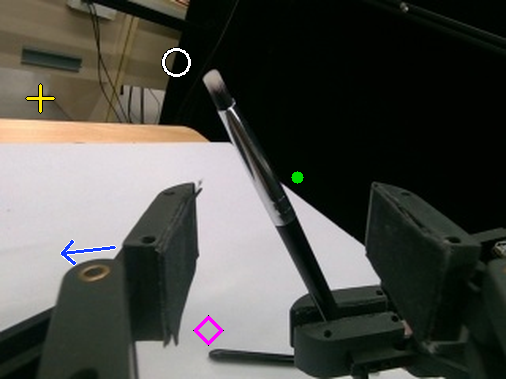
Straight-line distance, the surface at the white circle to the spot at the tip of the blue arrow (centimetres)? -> 135.1 cm
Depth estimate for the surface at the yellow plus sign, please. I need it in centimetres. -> 180.1 cm
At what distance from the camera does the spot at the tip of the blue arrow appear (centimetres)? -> 26.0 cm
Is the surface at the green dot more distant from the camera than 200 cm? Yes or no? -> No
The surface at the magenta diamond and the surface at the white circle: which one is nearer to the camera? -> The surface at the magenta diamond
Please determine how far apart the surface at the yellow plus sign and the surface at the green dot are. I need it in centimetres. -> 147.8 cm
